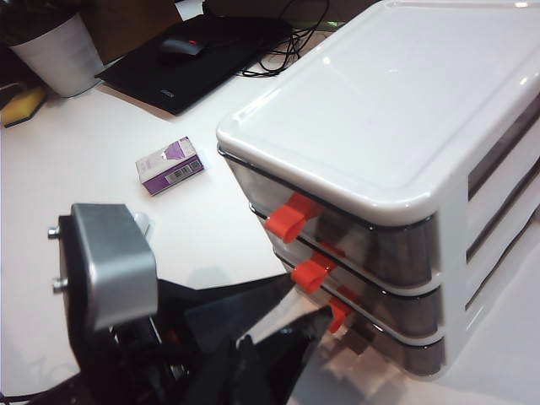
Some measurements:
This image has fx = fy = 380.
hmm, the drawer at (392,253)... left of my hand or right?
right
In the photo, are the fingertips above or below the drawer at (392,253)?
below
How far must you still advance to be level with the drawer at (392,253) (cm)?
6.2
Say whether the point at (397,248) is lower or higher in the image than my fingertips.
higher
